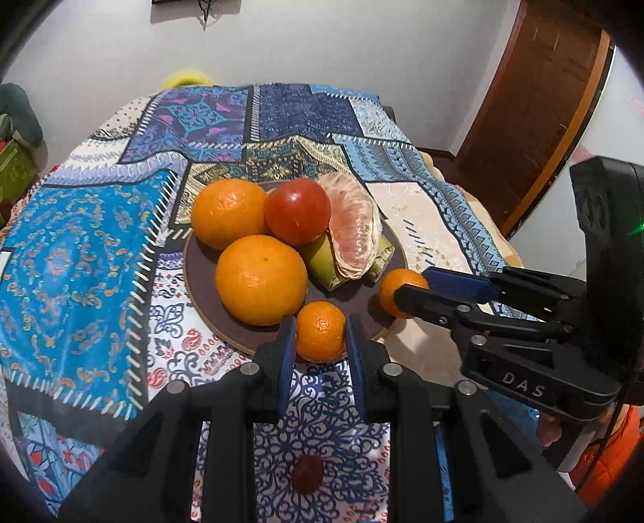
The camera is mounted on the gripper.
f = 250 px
Suppose we store range-from-camera for the peeled pomelo wedge and the small mandarin located at x=321, y=331. Which gets the maximum of the two ranges, the peeled pomelo wedge or the small mandarin located at x=321, y=331?
the peeled pomelo wedge
To move the dark round plate located at x=201, y=289 closer to the middle of the picture, which way would it have to go, left or right?
right
Would a depth camera at this viewpoint give the peeled pomelo wedge a lesser depth reading than the small mandarin located at x=321, y=331?
no
